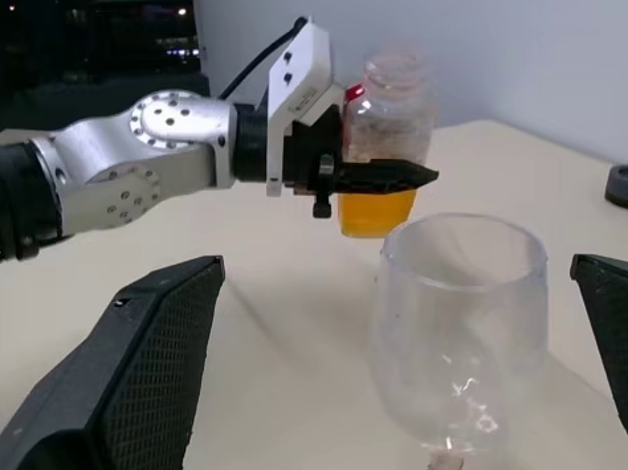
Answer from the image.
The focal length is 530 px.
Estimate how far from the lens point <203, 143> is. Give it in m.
Around 0.32 m.

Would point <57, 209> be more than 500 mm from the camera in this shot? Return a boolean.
false

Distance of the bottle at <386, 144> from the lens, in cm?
About 32 cm from the camera.

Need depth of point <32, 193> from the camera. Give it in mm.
About 287 mm.

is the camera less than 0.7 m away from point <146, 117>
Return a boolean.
true

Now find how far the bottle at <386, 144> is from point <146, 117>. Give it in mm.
I get 148 mm.

